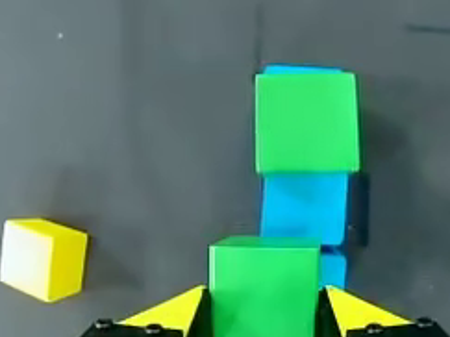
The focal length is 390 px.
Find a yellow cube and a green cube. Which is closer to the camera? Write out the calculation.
Yellow cube: pixel (41, 256), depth ≈ 13.9 cm
Green cube: pixel (306, 112), depth ≈ 11.3 cm
Compare the depths: 11.3 < 13.9
Closer to the camera: green cube
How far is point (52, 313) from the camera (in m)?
0.166
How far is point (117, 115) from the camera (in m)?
0.177
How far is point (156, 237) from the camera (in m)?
0.168
